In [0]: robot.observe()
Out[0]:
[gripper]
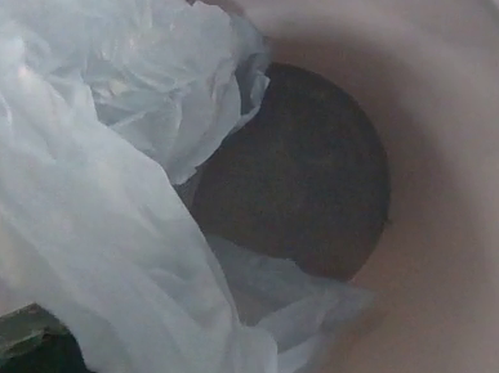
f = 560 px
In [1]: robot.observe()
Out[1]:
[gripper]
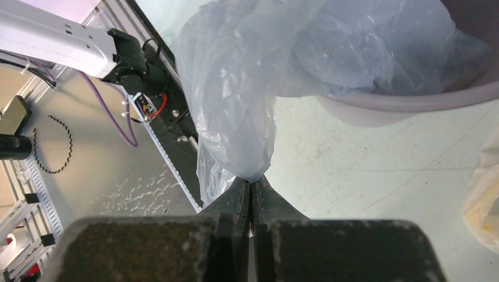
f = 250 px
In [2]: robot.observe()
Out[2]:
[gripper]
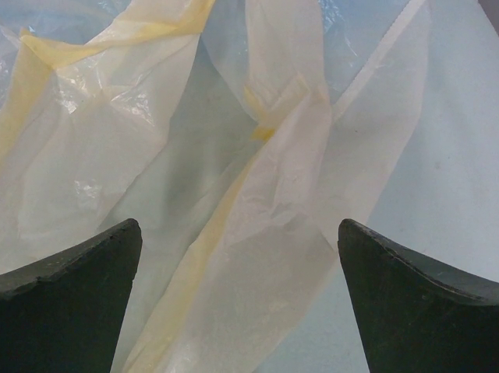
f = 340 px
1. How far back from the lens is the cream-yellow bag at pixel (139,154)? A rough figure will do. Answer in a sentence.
The distance from the camera to the cream-yellow bag at pixel (139,154) is 226mm.
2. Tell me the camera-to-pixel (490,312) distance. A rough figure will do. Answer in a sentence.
In camera coordinates, pixel (490,312) has a depth of 60mm.
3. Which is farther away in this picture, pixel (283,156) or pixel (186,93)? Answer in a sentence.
Between pixel (283,156) and pixel (186,93), the greater distance from the camera belongs to pixel (186,93).
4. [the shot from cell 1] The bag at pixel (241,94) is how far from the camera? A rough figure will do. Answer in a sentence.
The depth of the bag at pixel (241,94) is 123mm.
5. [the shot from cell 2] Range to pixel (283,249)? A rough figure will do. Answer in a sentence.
From where the picture was taken, pixel (283,249) is about 155mm away.
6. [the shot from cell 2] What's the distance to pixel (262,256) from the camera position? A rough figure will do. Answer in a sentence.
From the lens, pixel (262,256) is about 154mm away.
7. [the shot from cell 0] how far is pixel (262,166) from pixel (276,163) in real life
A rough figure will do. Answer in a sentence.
Going straight from pixel (276,163) to pixel (262,166) covers 10mm.
